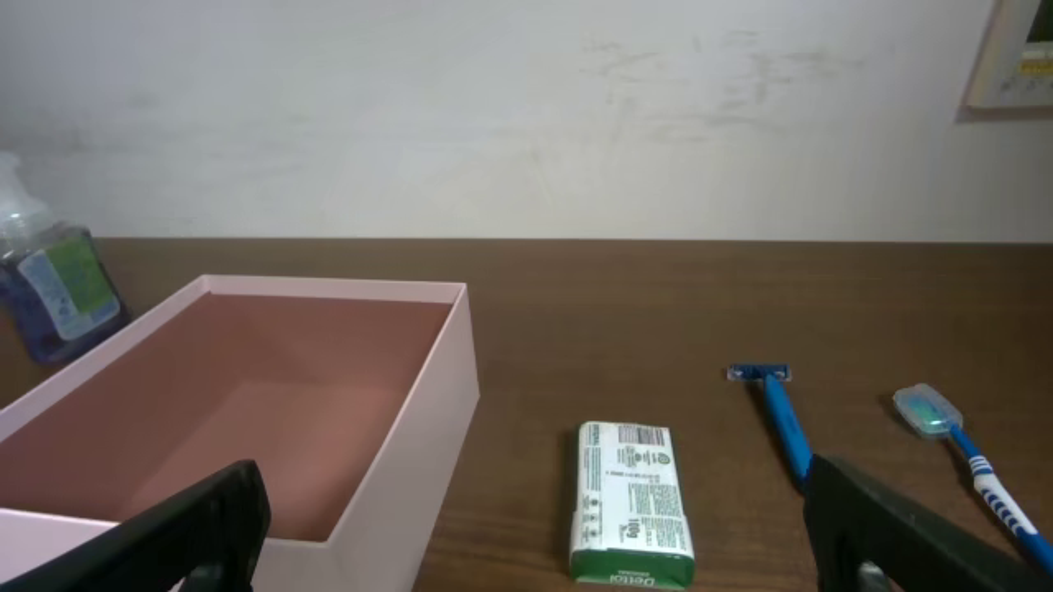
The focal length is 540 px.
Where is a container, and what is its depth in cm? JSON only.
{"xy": [412, 479], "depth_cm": 25.4}
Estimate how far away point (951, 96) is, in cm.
50.7
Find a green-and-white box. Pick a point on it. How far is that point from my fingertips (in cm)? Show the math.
Where the fingertips would meet: at (520, 490), depth ≈ 9.5 cm
Green-and-white box: at (630, 502), depth ≈ 26.4 cm
Ahead = object depth - fingertip depth = 26.4 - 9.5 = 16.9 cm
Right of the fingertips ≈ 5.4 cm
Down from the fingertips ≈ 6.8 cm
Straight-line distance = √(ahead² + right² + down²) = √(16.9² + 5.4² + 6.8²) = 19.0 cm
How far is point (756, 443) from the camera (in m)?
0.332
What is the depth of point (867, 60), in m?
0.502
